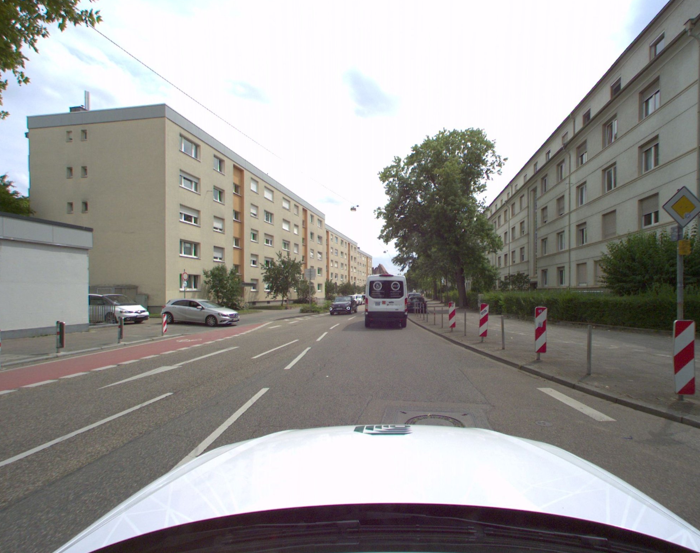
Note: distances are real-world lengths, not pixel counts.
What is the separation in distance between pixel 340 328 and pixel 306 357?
7.74m

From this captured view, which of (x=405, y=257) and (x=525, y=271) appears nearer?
(x=525, y=271)

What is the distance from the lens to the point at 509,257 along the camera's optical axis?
44.5 meters

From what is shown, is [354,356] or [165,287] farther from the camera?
[165,287]

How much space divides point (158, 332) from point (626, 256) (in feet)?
66.5

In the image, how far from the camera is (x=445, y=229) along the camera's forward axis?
99.6 ft

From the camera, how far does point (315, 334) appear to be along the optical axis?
45.0ft

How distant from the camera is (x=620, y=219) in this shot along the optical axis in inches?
795

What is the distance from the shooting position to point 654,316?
10.6 metres

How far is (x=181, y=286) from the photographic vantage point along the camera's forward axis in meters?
29.1

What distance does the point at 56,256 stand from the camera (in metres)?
14.8

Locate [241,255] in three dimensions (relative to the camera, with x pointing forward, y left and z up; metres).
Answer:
(37.72, 11.26, 2.18)

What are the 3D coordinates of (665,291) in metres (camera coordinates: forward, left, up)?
(10.40, -10.31, -0.49)

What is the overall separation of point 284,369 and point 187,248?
26.6m

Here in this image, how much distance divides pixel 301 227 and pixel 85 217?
27.8 m

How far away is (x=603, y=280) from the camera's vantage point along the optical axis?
13.7 metres

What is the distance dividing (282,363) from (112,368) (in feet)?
12.9

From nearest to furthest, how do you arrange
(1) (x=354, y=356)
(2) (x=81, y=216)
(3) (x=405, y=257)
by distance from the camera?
(1) (x=354, y=356) → (2) (x=81, y=216) → (3) (x=405, y=257)

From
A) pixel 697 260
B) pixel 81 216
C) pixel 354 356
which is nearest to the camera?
pixel 354 356

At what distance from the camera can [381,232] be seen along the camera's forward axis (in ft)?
115

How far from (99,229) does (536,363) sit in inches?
1271

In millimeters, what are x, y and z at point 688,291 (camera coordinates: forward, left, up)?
(10003, -10715, -458)

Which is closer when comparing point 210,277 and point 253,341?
point 253,341
